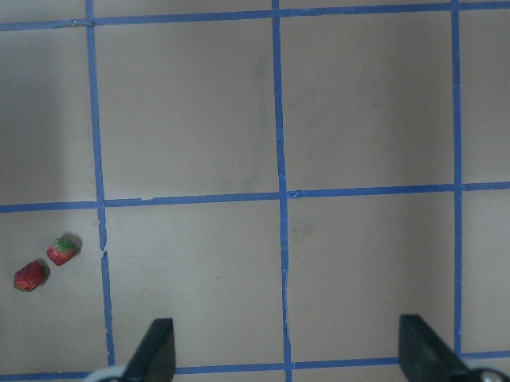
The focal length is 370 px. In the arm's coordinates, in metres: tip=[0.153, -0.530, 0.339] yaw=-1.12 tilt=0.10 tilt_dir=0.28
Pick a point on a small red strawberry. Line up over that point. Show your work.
Small red strawberry: at (62, 250)
Spot straight below the gripper: (263, 234)
Error right in the picture ≈ -0.257 m
Error up in the picture ≈ -0.011 m
Picture right, in the arm's axes = (cos(yaw), sin(yaw)) = (cos(-1.12), sin(-1.12)) = (0.436, -0.900)
Picture up, in the arm's axes = (-sin(yaw), cos(yaw)) = (0.900, 0.436)
Move = error right × picture right + error up × picture up = -0.257 × (0.436, -0.900) + (-0.011) × (0.900, 0.436) = (-0.122, 0.227) m
New position = tip + move = (0.153, -0.530) + (-0.122, 0.227) = (0.031, -0.303) m
Length of the move = √((-0.122)² + 0.227²) = 0.258 m
Already lined up (within 0.02 m)? 0.258 ≥ 0.02, so no
